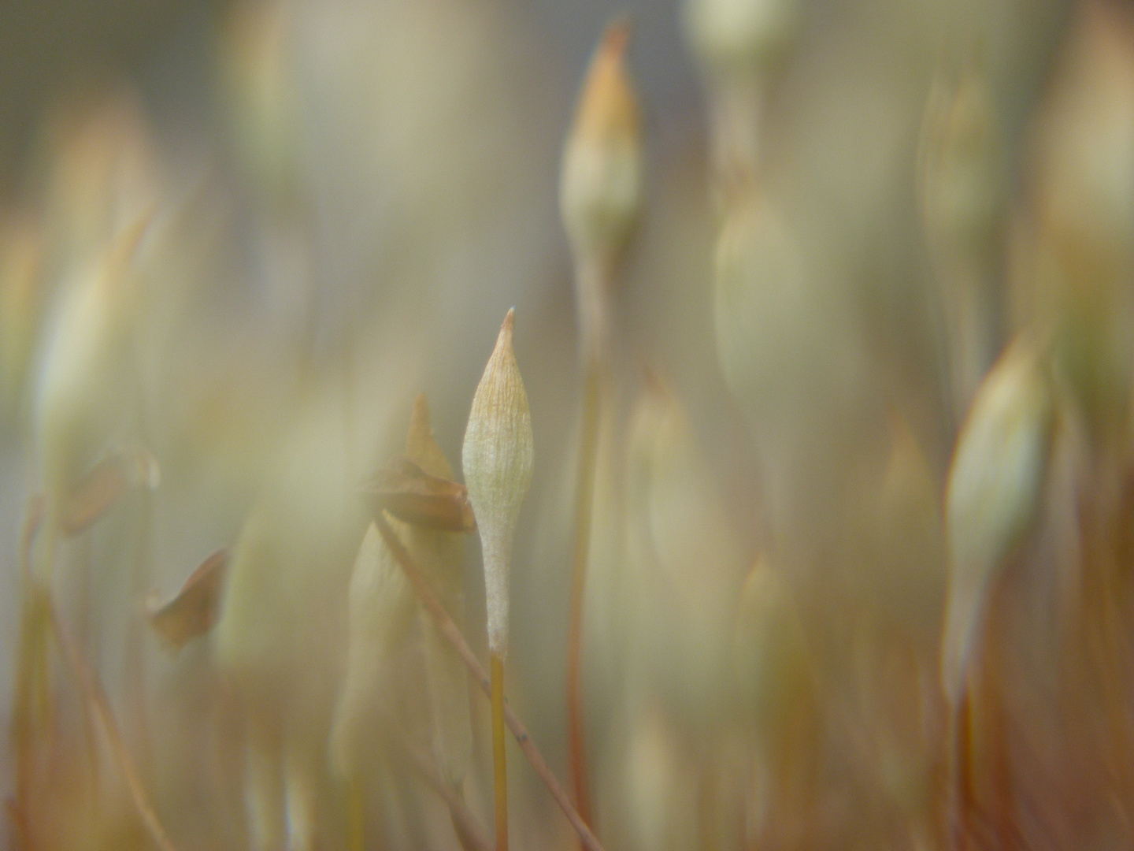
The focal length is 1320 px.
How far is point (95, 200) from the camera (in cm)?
3.8
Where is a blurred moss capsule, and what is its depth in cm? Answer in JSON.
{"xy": [449, 593], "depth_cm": 2.6}
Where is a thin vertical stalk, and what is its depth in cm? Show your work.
Pixel: (584, 505)
Edges: (579, 814), (593, 260)
Apparent span = sqrt((593 - 579)**2 + (814 - 260)**2) = 554 px
Actual span ~ 1.2 cm
Distance = focal length * actual span / apparent span = 1320 * 1.2 / 554 = 2.9 cm
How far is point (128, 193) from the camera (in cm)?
3.9
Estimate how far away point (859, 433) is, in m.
0.036
